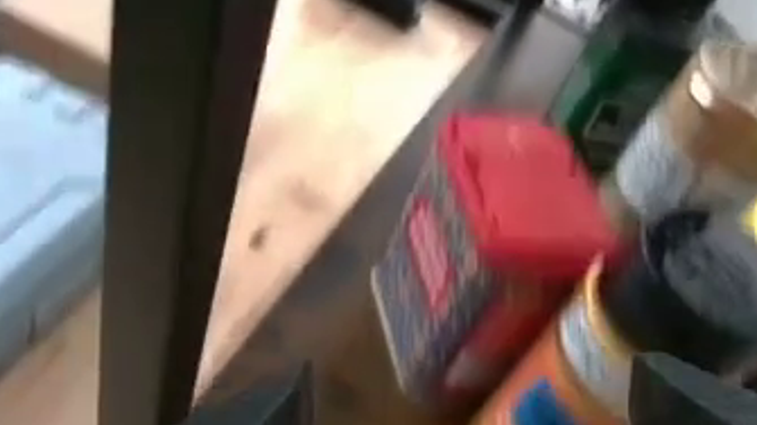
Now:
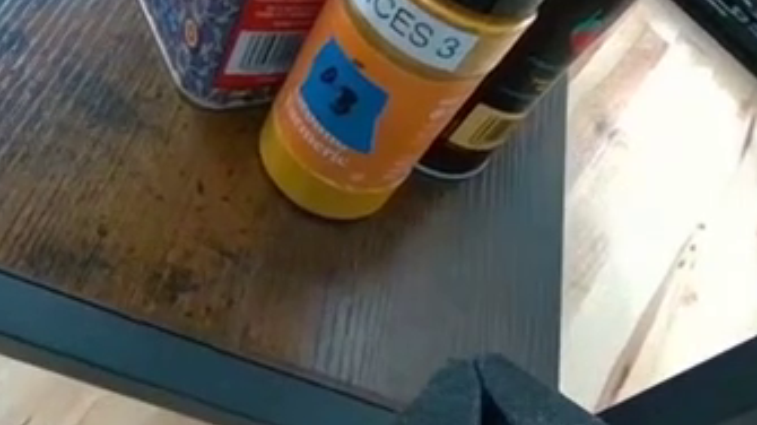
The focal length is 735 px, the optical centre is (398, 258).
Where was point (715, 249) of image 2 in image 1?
hidden
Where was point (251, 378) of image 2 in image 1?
out of view
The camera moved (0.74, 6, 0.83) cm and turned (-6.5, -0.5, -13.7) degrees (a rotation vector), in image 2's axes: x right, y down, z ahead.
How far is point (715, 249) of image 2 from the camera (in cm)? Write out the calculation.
In image 1: hidden, so can't triangulate
Depth by eye ~ 50.6 cm
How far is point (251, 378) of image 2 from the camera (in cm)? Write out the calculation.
In image 1: out of view, so can't triangulate
Depth by eye ~ 17.9 cm
